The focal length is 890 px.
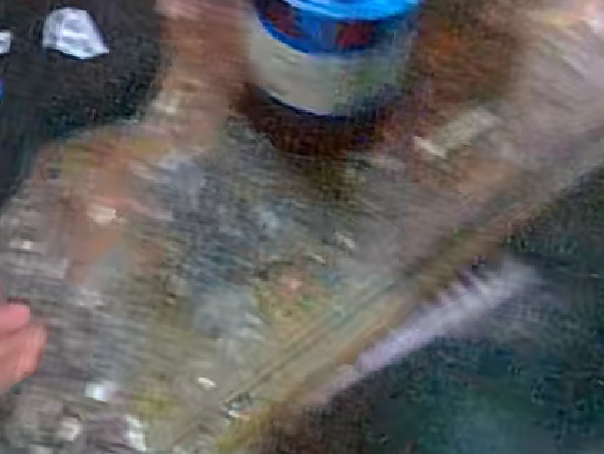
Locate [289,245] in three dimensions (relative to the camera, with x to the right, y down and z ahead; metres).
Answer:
(-0.008, 0.012, 0.571)

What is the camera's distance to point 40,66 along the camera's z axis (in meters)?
0.597

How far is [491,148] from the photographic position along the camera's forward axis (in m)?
0.621

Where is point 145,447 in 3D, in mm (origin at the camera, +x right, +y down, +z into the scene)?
(-88, 124, 501)

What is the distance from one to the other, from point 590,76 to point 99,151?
1.156ft

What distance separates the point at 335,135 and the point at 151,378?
0.202 meters

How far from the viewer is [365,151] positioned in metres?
0.604

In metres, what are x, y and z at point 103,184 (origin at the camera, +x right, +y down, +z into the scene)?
(-0.130, -0.028, 0.577)

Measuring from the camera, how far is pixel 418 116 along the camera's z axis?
2.069ft

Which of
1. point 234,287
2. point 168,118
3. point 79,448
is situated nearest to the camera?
point 79,448

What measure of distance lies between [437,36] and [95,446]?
39.1cm

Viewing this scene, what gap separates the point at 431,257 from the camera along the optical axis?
0.583 meters

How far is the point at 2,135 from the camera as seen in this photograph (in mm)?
570

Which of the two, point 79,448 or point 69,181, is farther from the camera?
point 69,181

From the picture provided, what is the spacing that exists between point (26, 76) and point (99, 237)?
0.127 meters

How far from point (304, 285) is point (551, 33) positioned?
29.0 centimetres

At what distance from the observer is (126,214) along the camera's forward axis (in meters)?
0.570

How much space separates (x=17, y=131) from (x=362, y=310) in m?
0.253

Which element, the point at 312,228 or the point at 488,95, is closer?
the point at 312,228

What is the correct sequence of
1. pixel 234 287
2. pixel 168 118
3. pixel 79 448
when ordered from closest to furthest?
pixel 79 448 → pixel 234 287 → pixel 168 118

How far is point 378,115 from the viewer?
0.598m

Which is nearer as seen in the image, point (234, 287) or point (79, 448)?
point (79, 448)

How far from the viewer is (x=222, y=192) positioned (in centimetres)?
58.5
